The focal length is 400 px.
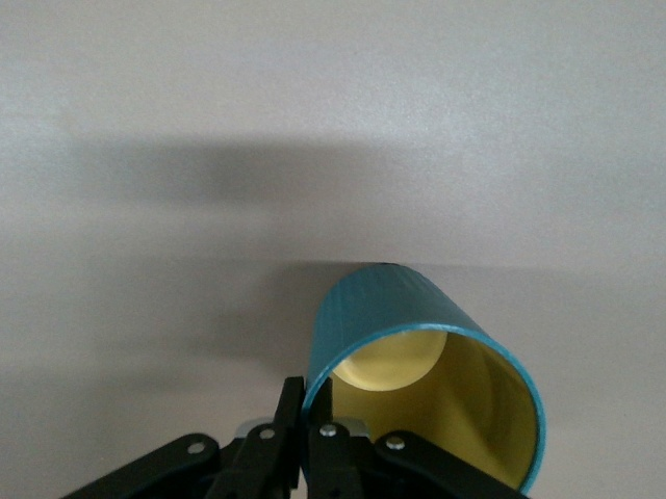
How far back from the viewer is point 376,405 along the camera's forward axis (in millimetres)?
207

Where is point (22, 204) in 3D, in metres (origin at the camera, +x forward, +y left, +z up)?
(0.215, 0.169, 0.025)

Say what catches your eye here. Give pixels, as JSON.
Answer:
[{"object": "cup", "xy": [417, 334]}]

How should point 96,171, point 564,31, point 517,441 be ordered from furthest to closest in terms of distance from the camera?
1. point 96,171
2. point 564,31
3. point 517,441

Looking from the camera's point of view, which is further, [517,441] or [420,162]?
[420,162]

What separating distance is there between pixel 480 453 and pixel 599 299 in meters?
0.12

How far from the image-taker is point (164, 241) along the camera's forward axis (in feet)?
0.71

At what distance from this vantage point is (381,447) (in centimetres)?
10.8

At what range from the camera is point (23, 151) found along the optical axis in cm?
20.8

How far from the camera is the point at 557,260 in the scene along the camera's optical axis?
21.1 centimetres

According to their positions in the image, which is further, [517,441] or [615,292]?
[615,292]

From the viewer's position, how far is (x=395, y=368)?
0.22m

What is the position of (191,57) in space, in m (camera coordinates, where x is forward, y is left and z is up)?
(0.193, 0.069, 0.093)

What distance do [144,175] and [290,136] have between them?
0.08 metres

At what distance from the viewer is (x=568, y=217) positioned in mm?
205

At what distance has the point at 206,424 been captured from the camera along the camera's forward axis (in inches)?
9.68

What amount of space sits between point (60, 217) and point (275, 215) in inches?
4.62

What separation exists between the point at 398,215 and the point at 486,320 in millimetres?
77
